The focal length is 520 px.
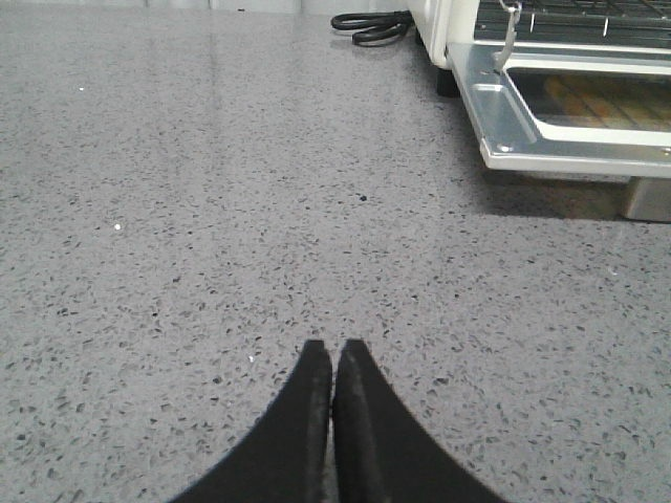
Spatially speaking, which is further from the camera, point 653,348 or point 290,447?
point 653,348

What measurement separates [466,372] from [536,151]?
115 millimetres

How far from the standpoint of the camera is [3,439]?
0.148 meters

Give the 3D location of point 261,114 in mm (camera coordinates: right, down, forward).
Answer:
(-51, -79, 351)

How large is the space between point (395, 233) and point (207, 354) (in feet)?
0.341

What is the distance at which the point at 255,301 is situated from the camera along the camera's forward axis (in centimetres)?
19.9

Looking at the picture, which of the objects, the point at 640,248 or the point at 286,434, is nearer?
the point at 286,434

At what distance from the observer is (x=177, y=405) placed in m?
0.160

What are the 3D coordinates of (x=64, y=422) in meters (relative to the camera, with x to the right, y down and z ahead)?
(-0.080, 0.057, 0.154)

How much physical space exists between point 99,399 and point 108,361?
0.015 meters

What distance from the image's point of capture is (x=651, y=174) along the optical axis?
235 mm

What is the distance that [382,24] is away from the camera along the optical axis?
0.526 metres

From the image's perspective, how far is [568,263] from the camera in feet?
0.741

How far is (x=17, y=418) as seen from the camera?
154 mm

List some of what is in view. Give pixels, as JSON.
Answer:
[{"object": "black cable", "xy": [369, 25]}]

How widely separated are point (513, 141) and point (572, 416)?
0.421 feet

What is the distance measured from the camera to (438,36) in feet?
1.161

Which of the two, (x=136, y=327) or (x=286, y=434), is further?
(x=136, y=327)
